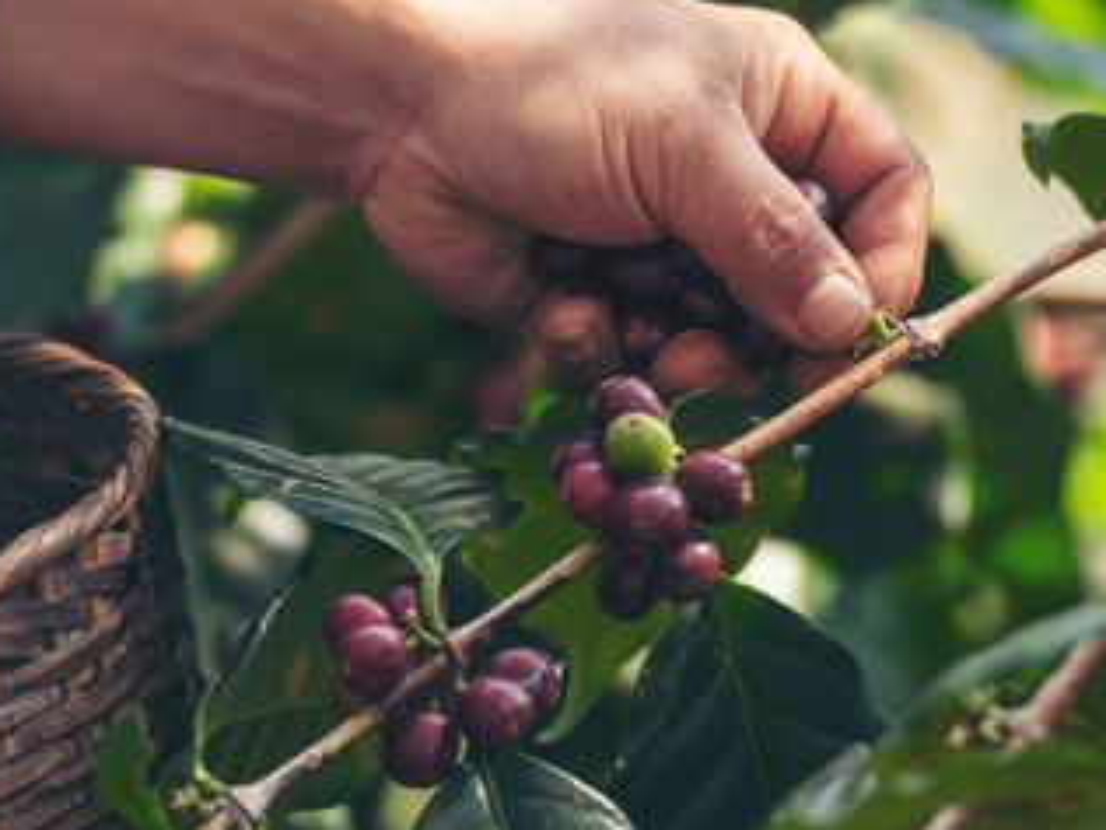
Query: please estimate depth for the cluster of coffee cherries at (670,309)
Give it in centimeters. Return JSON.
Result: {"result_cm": 77.8}
